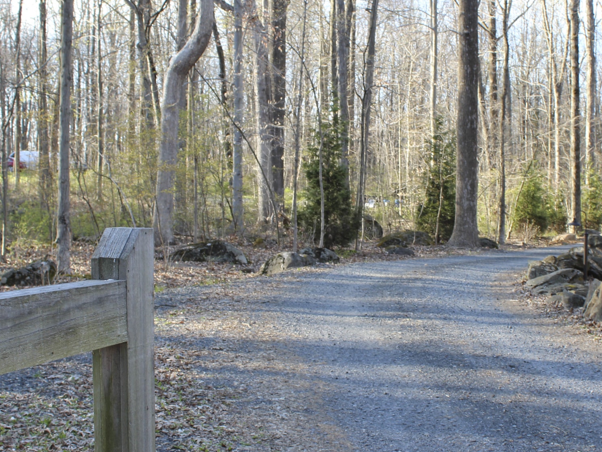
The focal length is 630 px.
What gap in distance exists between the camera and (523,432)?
4647 millimetres

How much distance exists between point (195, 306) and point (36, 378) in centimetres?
384

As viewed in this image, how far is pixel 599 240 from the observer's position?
13.2 metres

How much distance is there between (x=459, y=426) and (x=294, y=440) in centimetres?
127

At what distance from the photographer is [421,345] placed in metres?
7.21

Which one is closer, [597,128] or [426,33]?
[426,33]

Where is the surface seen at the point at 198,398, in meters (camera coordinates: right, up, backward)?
(-0.85, -1.45, -5.47)

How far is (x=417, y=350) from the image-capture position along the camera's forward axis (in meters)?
7.00

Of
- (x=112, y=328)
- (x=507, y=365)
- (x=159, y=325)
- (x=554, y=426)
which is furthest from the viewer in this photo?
(x=159, y=325)

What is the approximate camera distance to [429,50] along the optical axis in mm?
35872

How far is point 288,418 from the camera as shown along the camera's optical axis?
16.6 ft

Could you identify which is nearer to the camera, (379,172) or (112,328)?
(112,328)

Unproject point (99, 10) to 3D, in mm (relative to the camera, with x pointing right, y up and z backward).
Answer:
(-10988, 11861, -36200)

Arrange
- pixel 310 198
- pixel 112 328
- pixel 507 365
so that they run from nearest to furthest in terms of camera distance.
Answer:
pixel 112 328
pixel 507 365
pixel 310 198

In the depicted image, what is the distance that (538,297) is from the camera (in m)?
10.3

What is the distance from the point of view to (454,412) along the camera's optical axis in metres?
5.08

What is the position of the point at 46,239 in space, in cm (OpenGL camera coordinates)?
(-676, -37, -1780)

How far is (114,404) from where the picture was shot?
7.27 feet

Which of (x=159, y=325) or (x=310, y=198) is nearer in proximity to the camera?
(x=159, y=325)

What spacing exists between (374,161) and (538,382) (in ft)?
88.9

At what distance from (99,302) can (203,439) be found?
278 centimetres

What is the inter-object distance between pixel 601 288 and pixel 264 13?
15917 millimetres

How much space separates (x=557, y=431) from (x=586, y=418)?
1.47ft
